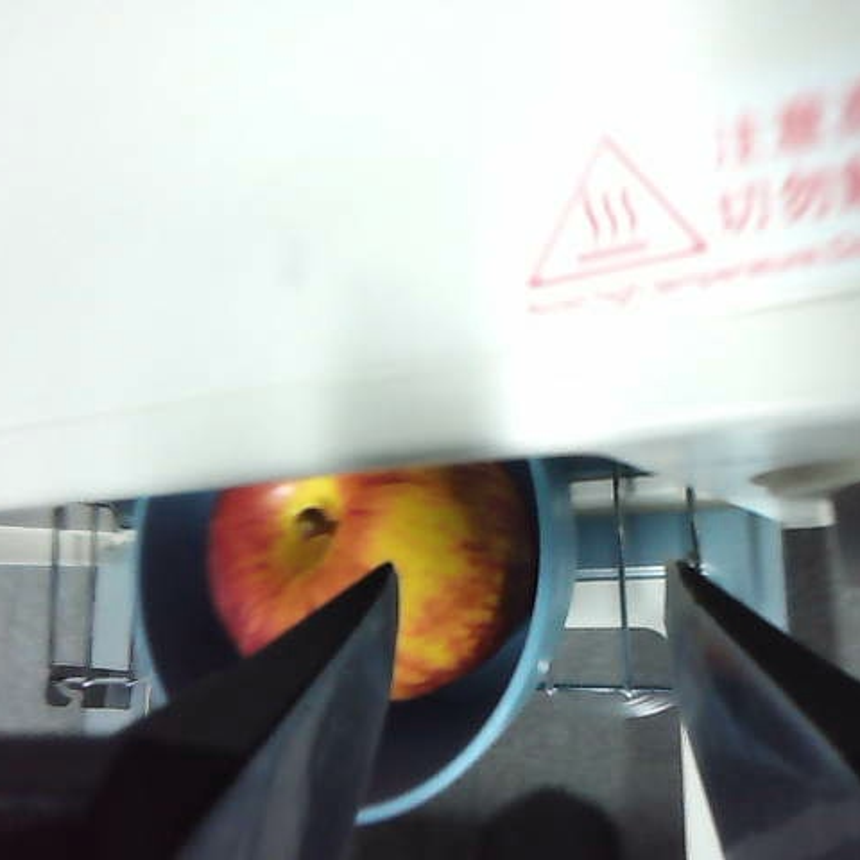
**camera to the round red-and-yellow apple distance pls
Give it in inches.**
7 inches.

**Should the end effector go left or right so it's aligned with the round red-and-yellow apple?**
Left.

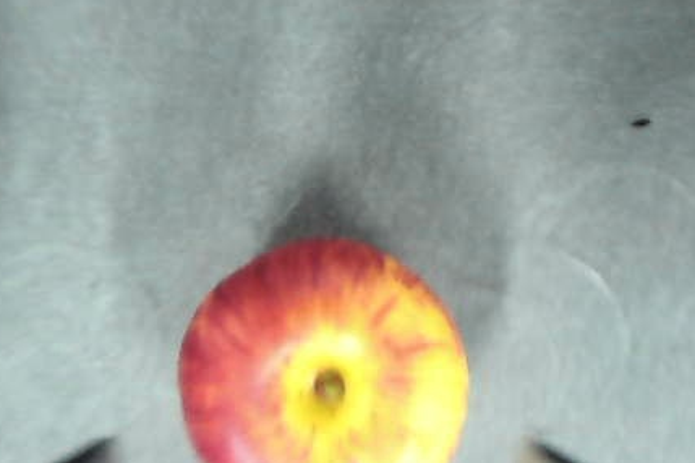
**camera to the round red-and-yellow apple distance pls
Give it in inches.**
7 inches.

